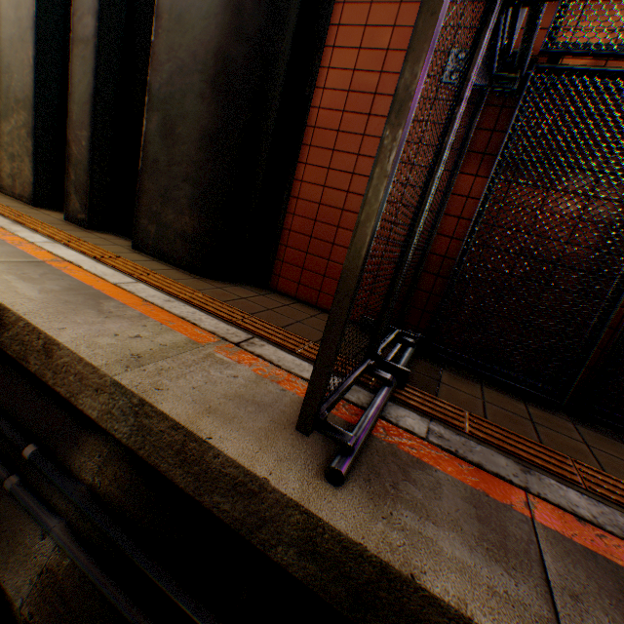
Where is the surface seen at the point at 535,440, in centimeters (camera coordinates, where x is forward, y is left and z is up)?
(208, -149, -86)

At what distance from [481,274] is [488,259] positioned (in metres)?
0.15

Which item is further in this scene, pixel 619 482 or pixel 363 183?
pixel 363 183

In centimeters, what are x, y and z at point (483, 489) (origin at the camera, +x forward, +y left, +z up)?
(151, -83, -86)

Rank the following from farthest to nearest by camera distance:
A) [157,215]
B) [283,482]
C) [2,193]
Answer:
[2,193]
[157,215]
[283,482]

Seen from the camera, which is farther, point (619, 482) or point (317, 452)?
point (619, 482)

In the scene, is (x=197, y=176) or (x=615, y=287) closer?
(x=615, y=287)

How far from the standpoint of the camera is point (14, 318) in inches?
76.5

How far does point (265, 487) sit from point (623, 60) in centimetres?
374

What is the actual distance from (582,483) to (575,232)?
1937 mm

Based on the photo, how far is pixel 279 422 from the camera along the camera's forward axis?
1.58 metres

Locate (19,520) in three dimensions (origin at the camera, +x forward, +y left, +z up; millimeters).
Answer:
(1758, 1645, -1173)

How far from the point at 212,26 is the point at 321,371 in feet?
12.3

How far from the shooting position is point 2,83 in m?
4.88

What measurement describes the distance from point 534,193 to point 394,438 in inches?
86.7

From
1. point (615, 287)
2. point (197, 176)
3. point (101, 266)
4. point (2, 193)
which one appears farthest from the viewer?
point (2, 193)

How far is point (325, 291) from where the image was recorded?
3643mm

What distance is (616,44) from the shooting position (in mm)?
2318

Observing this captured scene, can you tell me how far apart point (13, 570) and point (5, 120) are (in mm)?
6478

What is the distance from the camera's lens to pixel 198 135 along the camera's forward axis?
3.38m

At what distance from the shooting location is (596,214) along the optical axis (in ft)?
7.57

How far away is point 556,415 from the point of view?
2.56m

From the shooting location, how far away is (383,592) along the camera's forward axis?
1073mm
